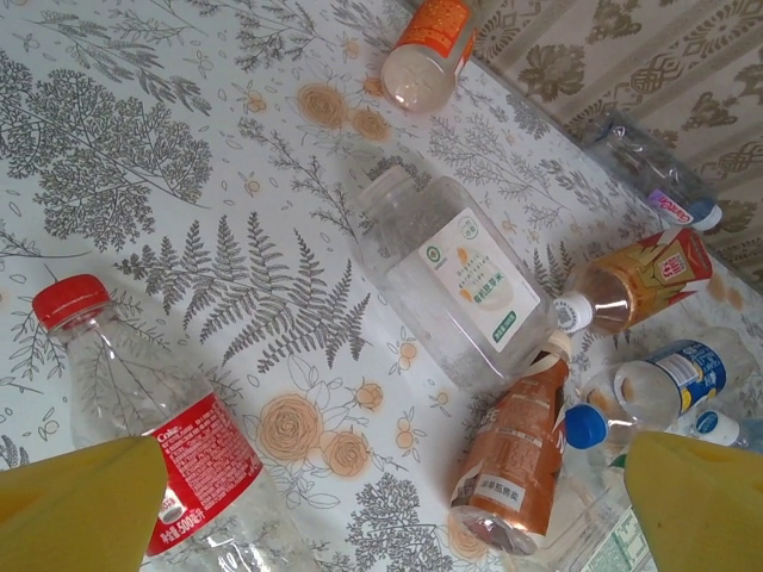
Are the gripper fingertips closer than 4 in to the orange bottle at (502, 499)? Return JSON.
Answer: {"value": false}
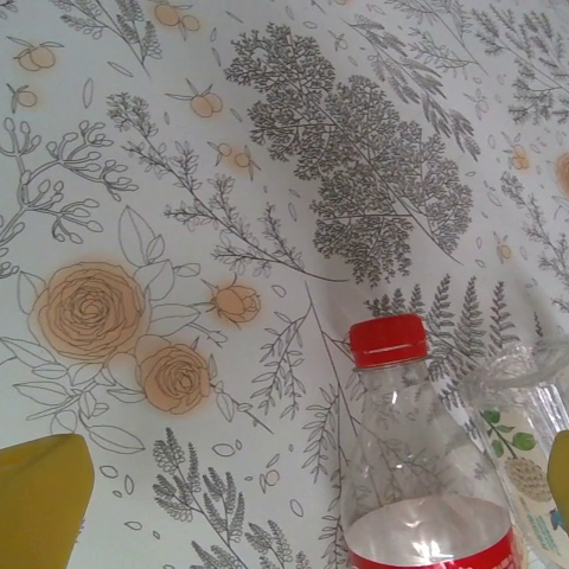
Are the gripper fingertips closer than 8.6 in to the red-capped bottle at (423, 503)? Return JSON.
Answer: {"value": true}
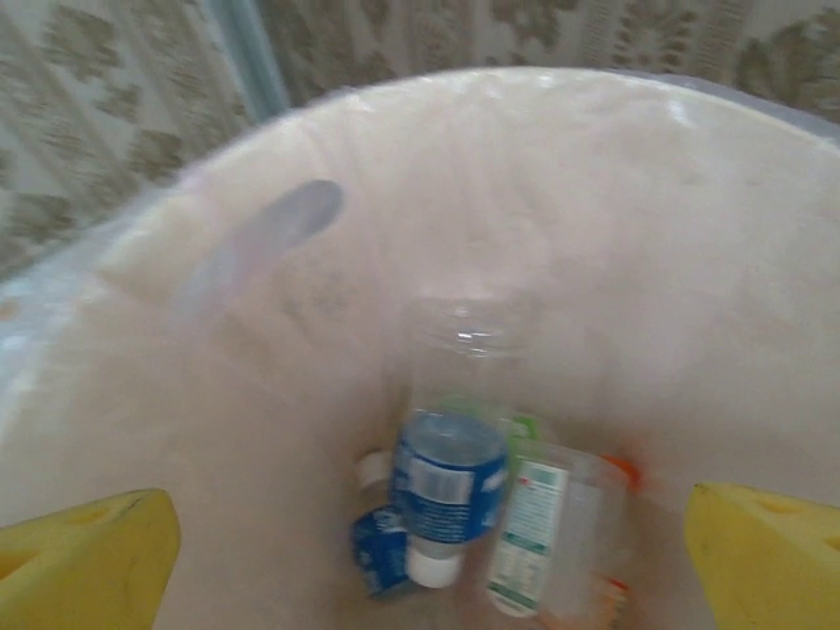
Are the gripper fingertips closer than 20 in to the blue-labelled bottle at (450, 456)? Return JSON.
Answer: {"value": true}
